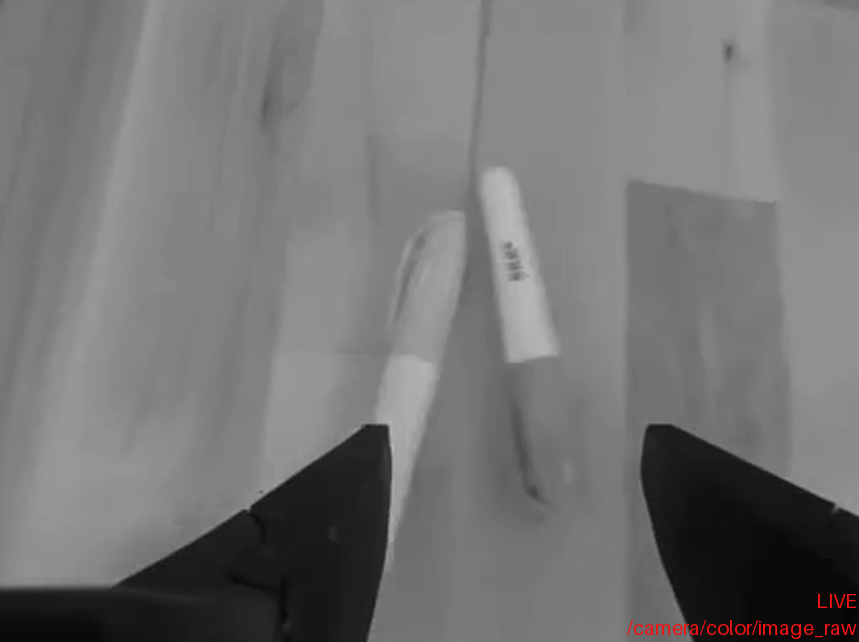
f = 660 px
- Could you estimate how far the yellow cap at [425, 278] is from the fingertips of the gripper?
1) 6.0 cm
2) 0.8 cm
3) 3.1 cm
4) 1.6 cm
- 1) 6.0 cm
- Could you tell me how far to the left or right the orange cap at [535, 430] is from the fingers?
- Right: 0.6 cm.
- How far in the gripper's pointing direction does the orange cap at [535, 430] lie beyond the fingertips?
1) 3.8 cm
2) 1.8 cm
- 1) 3.8 cm
